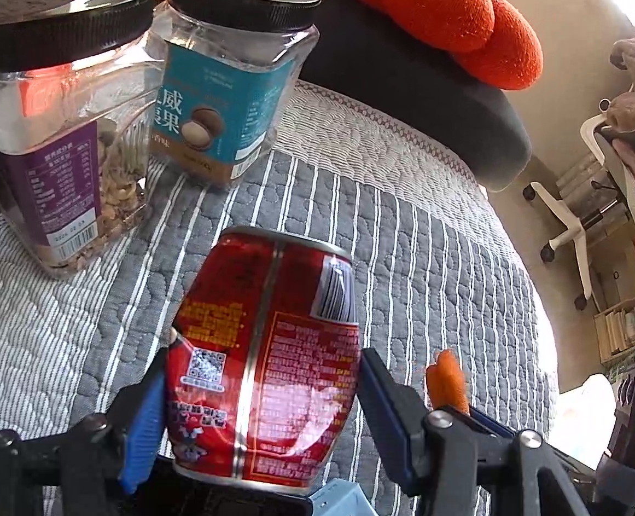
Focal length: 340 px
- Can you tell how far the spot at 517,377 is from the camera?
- 311 mm.
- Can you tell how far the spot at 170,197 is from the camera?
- 229 mm.
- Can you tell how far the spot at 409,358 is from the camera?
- 258 mm.
